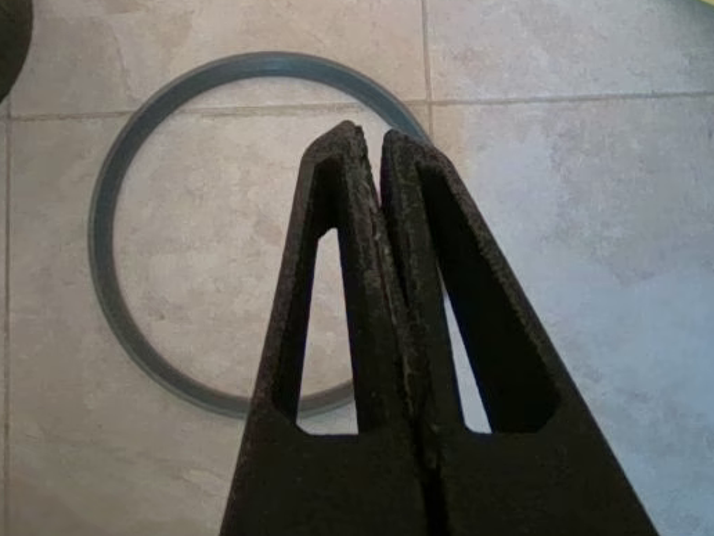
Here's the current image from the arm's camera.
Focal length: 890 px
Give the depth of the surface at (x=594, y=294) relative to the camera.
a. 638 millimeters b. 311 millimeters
a. 638 millimeters
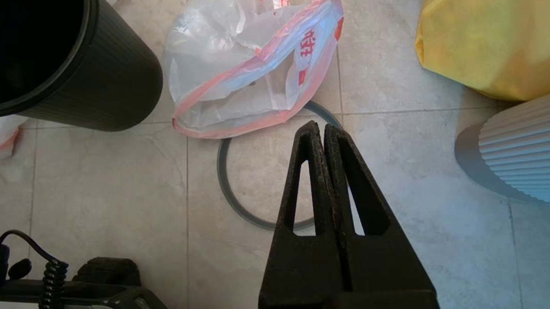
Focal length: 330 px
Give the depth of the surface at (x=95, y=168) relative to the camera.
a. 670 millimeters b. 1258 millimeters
a. 670 millimeters
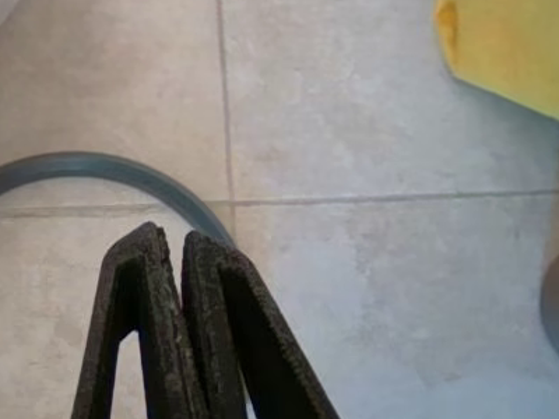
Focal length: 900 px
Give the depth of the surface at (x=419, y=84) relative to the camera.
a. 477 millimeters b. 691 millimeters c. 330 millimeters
b. 691 millimeters
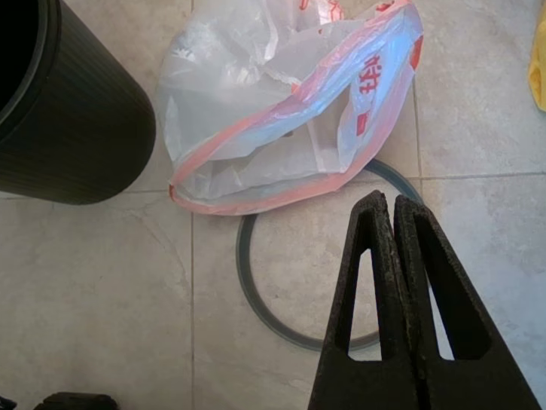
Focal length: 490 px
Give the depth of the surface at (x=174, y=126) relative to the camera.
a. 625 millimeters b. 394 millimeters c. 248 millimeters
a. 625 millimeters
